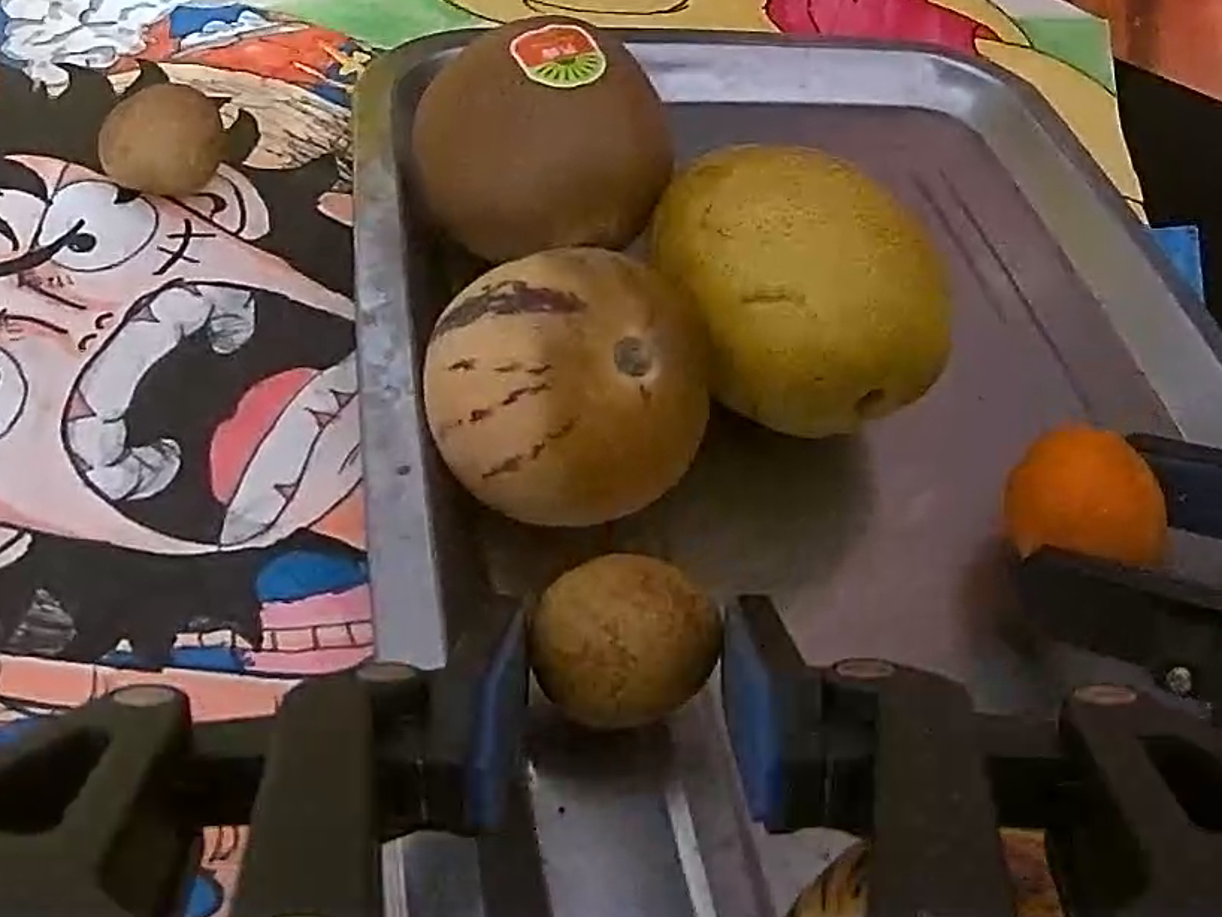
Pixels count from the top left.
<question>Which is narrower when measured in real life, the small brown round fruit at pixel (626, 636) or the striped melon-like fruit at pixel (565, 386)?</question>
<answer>the small brown round fruit</answer>
<question>Hey, in this wrist-cam shot, is the small brown round fruit at pixel (626, 636) down or up from the kiwi?</question>
<answer>down</answer>
<question>For the kiwi to end up at the yellow-green pear, does it shift right or left?</question>
<answer>right</answer>
<question>Moving the small brown round fruit at pixel (626, 636) so it sits at the metal tray at pixel (929, 99): farther from the camera, or closer to the camera?</question>
<answer>farther</answer>
<question>right or left: where does the metal tray at pixel (929, 99) have to go to get to the striped melon-like fruit at pixel (565, 386)?</question>
<answer>left</answer>
